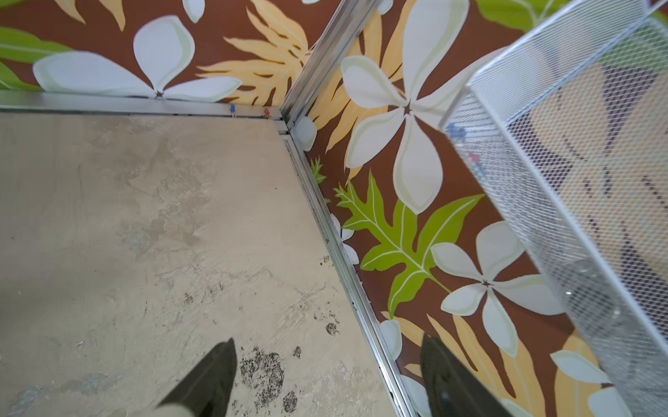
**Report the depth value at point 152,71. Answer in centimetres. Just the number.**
32.2

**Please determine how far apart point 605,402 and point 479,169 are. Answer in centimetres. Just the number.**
26.4

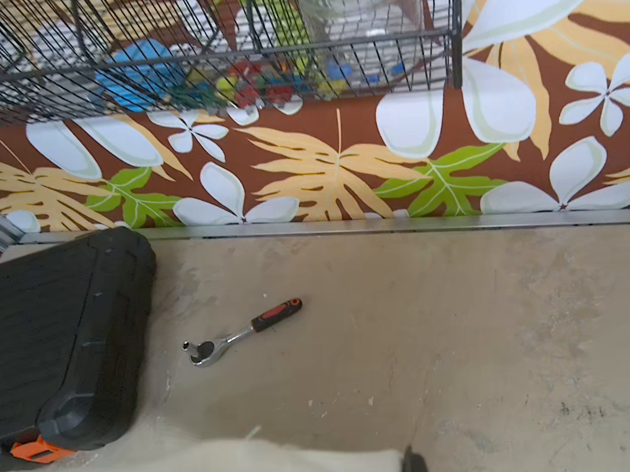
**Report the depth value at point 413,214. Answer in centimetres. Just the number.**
56.8

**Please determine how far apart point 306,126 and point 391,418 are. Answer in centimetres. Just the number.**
34.1

